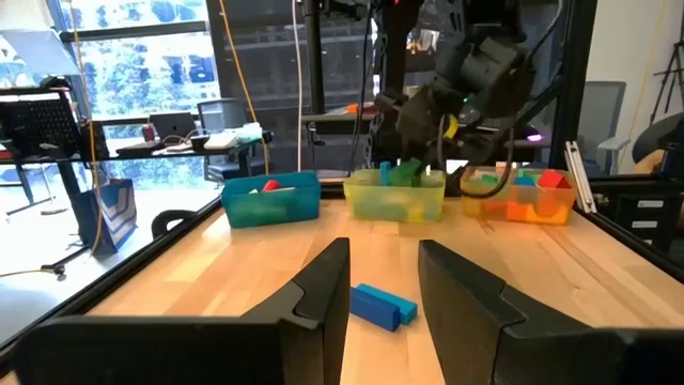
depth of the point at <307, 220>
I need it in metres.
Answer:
Its depth is about 0.667 m.
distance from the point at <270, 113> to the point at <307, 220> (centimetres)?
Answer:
It's about 277.5 cm.
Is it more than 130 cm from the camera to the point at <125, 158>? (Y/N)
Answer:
Y
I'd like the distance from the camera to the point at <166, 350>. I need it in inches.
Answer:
Roughly 1.4 in.
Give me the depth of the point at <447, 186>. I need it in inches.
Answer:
The camera is 29.4 in from the point at <447, 186>.
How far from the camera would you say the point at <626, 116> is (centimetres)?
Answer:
277.6 cm.
